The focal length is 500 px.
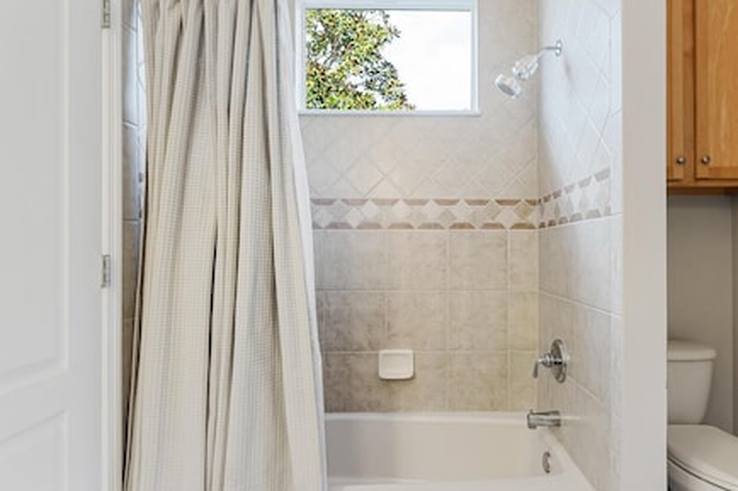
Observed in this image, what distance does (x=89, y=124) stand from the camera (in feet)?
4.69

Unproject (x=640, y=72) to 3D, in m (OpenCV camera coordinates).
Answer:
(0.73, -0.47, 1.28)

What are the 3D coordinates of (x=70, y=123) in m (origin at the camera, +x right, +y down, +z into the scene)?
(-0.73, -0.30, 1.36)

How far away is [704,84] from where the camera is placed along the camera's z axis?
5.84 feet

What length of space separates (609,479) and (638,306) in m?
0.52

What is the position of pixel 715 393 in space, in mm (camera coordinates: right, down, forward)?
(1589, 678, 2092)

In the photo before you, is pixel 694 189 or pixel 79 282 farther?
pixel 694 189

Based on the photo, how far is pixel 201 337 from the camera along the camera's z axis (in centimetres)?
148

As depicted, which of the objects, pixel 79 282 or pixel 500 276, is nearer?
pixel 79 282

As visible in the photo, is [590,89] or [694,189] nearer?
[590,89]

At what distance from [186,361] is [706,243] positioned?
7.14 ft

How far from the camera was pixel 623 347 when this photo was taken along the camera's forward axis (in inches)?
50.0

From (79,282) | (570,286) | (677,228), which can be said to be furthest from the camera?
(677,228)

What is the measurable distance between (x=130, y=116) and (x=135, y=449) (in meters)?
0.97

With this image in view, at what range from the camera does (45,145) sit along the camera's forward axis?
1278mm

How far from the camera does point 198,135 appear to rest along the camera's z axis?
1.55 meters

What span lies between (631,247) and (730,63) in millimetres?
1095

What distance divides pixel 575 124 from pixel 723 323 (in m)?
1.24

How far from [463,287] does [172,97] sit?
140 cm

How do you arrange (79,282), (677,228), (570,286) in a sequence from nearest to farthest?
(79,282) < (570,286) < (677,228)

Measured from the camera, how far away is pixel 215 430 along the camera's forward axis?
4.84ft

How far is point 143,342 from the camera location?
1.50 m

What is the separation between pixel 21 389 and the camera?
1.19 m
